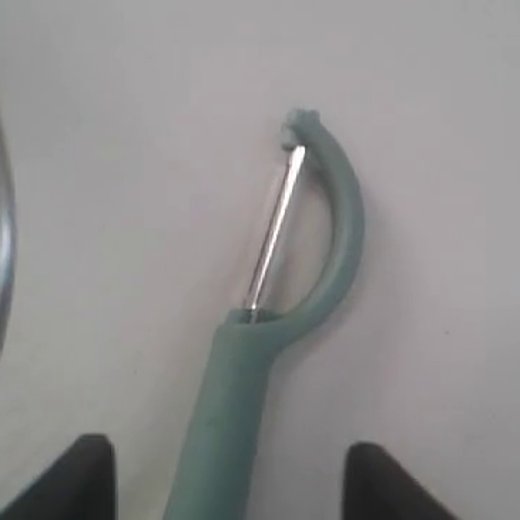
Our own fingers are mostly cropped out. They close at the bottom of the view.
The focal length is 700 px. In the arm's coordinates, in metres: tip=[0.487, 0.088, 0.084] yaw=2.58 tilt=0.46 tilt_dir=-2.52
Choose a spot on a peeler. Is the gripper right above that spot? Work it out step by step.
Peeler: pixel (222, 456)
Where the gripper would land: (182, 450)
Error right in the picture ~ 0.010 m
Error up in the picture ~ -0.001 m
Picture right, in the arm's axes = (cos(yaw), sin(yaw)) = (cos(2.58), sin(2.58)) = (-0.846, 0.533)
Picture up, in the arm's axes = (-sin(yaw), cos(yaw)) = (-0.533, -0.846)
Move = error right * picture right + error up * picture up = 0.010 * (-0.846, 0.533) + (-0.001) * (-0.533, -0.846) = (-0.008, 0.006) m
Goal = tip + move = (0.487, 0.088) + (-0.008, 0.006) = (0.479, 0.094) m
Length of the move = sqrt((-0.008)**2 + 0.006**2) = 0.010 m
Lined up (within 0.02 m)? 0.010 < 0.02, so yes
